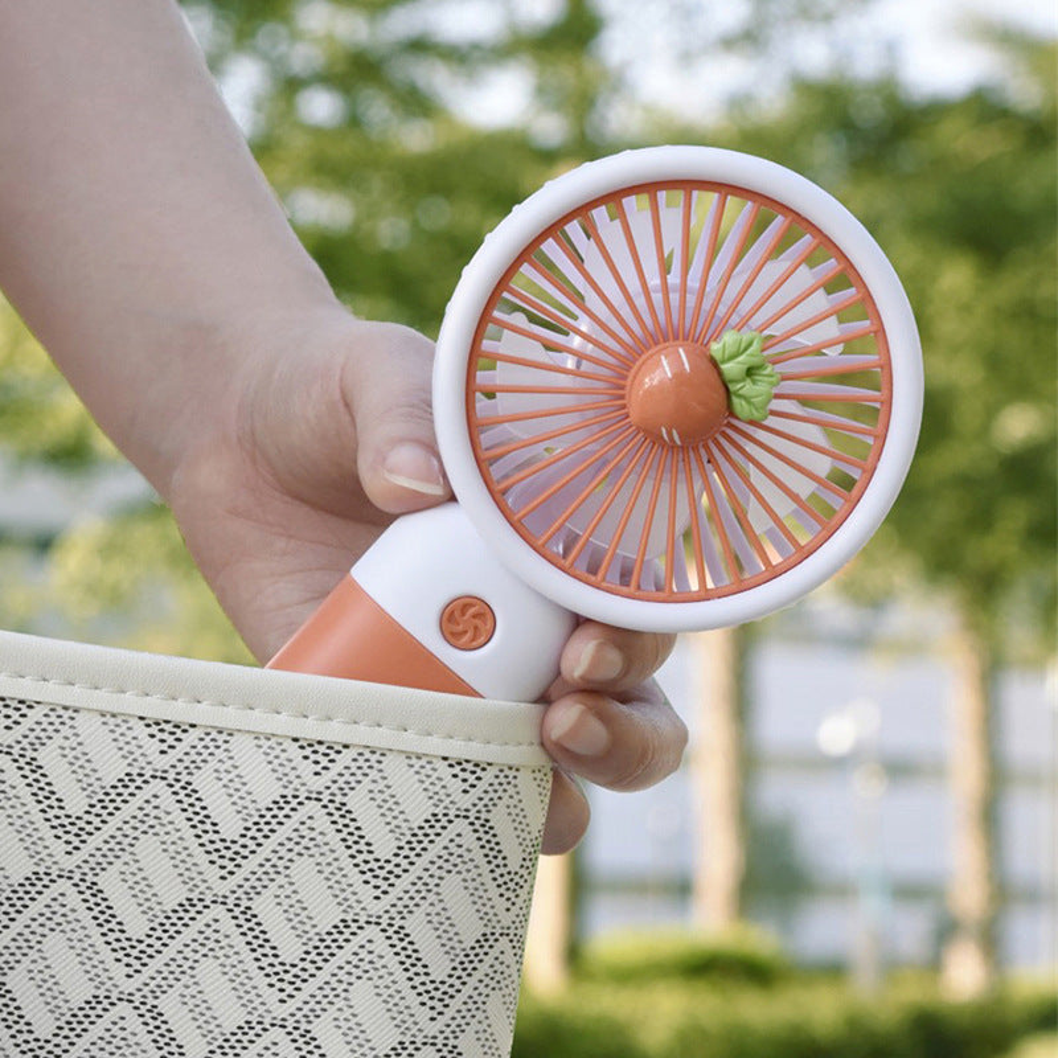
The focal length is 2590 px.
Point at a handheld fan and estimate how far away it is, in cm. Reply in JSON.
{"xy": [636, 422], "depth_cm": 50.0}
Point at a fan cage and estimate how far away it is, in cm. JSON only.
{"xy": [620, 323], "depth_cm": 50.6}
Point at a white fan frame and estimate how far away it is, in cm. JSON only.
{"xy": [605, 185], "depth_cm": 49.2}
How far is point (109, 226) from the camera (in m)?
0.612
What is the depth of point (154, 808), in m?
0.470
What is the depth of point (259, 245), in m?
0.603
